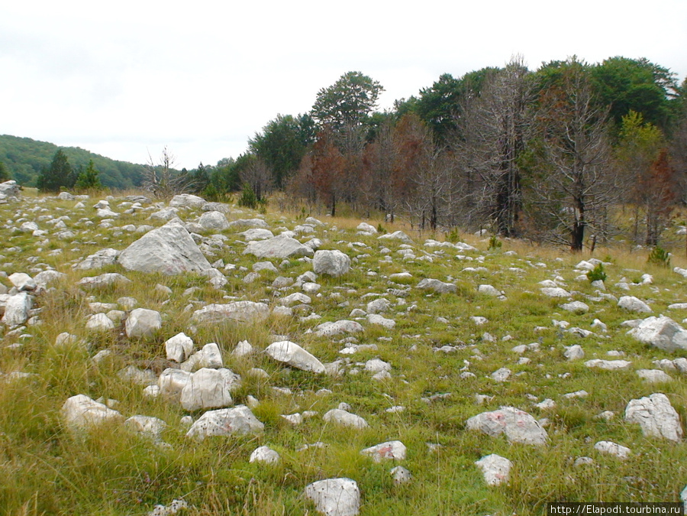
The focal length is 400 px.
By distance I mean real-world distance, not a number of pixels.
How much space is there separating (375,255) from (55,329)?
22.1ft

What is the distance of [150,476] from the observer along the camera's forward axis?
2139 millimetres

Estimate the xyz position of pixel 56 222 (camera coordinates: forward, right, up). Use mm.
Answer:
(10586, -7647, 955)

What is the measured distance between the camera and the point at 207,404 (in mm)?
2959

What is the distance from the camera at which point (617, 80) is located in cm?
3884

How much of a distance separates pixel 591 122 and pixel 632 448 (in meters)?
31.1

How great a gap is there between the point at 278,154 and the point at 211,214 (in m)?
36.4

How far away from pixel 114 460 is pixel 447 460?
1.95m

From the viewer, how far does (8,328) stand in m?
4.10

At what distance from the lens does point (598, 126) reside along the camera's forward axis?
647 inches

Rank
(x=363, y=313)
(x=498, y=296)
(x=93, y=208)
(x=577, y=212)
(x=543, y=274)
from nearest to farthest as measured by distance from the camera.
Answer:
1. (x=363, y=313)
2. (x=498, y=296)
3. (x=543, y=274)
4. (x=93, y=208)
5. (x=577, y=212)

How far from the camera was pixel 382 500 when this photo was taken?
6.98 feet

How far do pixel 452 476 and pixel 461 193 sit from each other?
24.3m

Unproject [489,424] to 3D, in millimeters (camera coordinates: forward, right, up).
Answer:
(2871, 1055, -1201)

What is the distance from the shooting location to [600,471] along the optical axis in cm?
226

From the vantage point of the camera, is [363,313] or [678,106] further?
[678,106]

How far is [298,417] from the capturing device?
297 centimetres

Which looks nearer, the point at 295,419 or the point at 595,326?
the point at 295,419

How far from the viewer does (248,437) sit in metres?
2.62

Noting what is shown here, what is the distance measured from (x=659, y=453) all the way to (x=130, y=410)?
3.42 m

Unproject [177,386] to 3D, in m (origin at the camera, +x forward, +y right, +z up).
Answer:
(3.12, -1.30, -1.00)

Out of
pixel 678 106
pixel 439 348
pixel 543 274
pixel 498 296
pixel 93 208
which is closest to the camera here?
pixel 439 348

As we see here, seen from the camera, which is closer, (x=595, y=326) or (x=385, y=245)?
(x=595, y=326)
